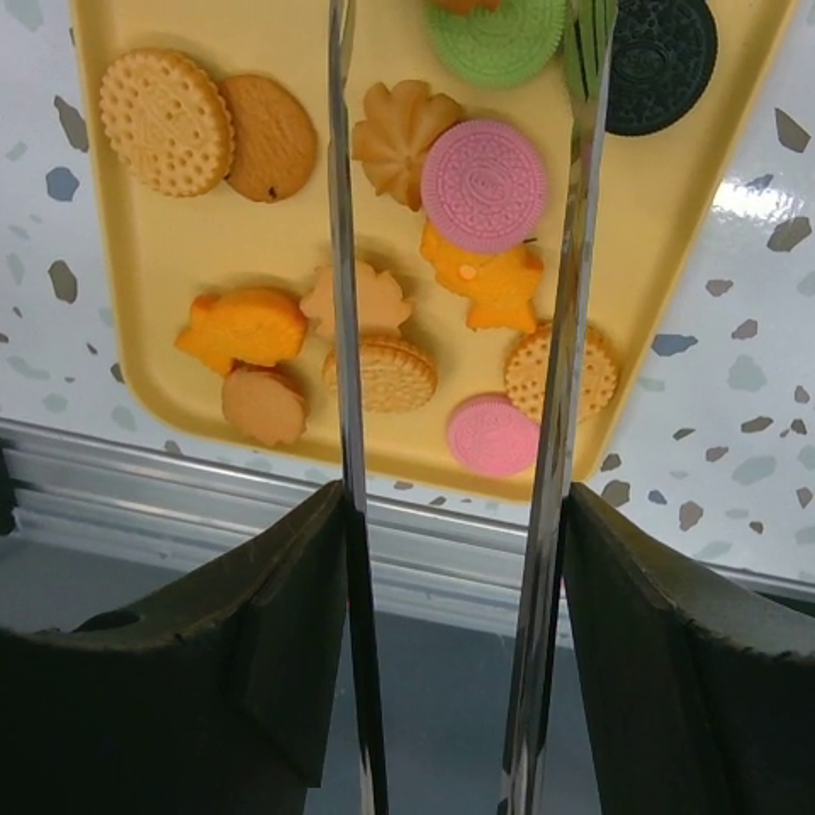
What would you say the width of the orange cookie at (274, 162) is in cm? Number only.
2.7
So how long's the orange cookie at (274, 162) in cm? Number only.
4.1
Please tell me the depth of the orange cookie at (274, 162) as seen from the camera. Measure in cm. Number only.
23.9
